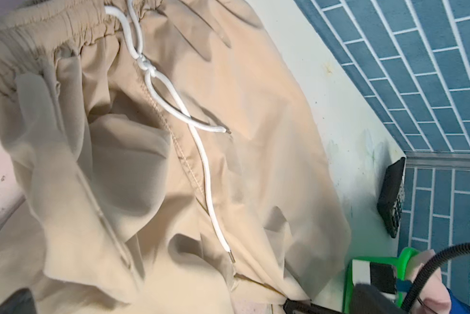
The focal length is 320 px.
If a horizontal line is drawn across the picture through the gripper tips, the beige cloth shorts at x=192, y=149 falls above it.
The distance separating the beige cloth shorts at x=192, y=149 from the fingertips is 246 mm.
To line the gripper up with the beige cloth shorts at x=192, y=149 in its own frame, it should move 3 mm right and 98 mm down.
